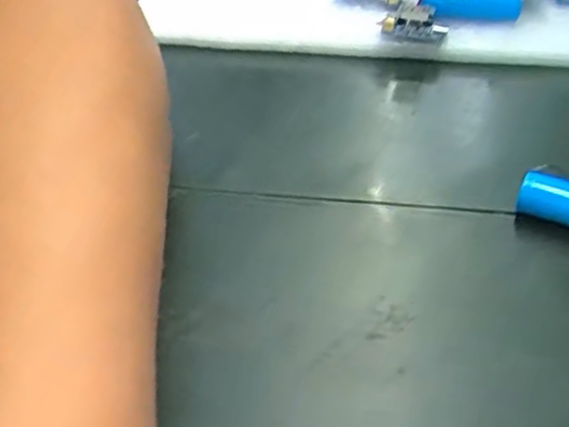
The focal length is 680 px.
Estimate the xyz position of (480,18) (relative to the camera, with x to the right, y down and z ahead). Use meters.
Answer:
(0.097, -0.097, 0.333)

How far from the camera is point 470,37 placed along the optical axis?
322mm

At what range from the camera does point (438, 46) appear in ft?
1.036

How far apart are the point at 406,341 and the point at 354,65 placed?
171 mm

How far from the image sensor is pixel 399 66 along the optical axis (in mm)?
320

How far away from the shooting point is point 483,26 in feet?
1.070

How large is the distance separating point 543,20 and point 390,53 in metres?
0.080

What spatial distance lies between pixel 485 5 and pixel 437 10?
30mm

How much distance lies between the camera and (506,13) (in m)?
0.336

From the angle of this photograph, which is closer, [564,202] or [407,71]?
[564,202]

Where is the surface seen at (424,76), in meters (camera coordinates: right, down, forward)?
(0.067, -0.065, 0.321)

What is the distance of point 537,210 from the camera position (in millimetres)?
224

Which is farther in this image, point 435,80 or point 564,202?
point 435,80

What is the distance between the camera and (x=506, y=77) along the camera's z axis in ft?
1.049

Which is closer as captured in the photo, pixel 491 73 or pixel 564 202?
pixel 564 202

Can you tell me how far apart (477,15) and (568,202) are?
0.485 ft

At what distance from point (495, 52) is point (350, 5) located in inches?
3.48

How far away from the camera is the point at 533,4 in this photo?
1.134ft

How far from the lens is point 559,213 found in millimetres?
221

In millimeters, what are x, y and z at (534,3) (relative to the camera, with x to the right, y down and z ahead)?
(129, -108, 345)
